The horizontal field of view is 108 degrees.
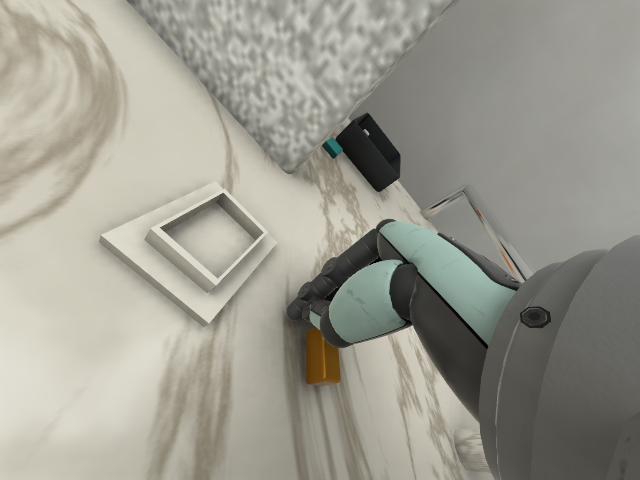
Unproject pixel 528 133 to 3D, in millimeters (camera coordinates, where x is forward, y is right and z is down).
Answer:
(615, 557, -285)

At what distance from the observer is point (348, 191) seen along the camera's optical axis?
316mm

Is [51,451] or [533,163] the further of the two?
[533,163]

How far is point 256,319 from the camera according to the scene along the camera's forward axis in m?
0.128

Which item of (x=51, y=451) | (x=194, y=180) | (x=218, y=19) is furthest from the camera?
(x=218, y=19)

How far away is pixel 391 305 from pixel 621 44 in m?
0.874

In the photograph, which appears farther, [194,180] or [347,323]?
[194,180]

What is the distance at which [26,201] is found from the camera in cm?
8.7

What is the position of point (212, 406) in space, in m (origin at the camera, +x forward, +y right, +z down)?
(0.095, -0.044, 0.069)

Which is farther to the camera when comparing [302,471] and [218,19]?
[218,19]

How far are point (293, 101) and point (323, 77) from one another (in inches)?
1.18

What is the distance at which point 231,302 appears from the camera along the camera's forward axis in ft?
0.402

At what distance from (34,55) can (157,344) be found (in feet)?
0.514

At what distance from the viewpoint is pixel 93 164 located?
0.109 m

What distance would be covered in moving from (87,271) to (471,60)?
0.817 metres

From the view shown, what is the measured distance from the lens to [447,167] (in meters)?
0.712

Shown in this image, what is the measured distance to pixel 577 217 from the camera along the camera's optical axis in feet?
2.233

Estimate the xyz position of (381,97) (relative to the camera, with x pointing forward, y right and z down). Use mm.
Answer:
(669, 179, -414)

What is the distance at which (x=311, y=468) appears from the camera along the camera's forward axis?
0.109 m

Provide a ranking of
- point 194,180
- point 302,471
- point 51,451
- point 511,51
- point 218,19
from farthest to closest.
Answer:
1. point 511,51
2. point 218,19
3. point 194,180
4. point 302,471
5. point 51,451

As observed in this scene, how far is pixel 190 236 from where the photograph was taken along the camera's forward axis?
11.8cm

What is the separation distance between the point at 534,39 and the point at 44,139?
0.854 metres

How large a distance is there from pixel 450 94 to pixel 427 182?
243 mm
